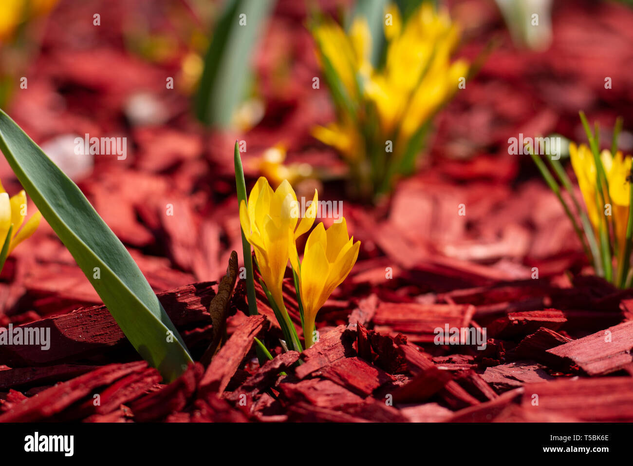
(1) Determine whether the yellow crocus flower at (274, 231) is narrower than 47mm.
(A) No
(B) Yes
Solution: B
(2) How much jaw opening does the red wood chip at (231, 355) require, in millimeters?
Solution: 11mm
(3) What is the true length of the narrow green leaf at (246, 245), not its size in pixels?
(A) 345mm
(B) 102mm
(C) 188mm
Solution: B
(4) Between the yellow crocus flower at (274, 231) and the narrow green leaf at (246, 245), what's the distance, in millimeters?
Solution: 21mm
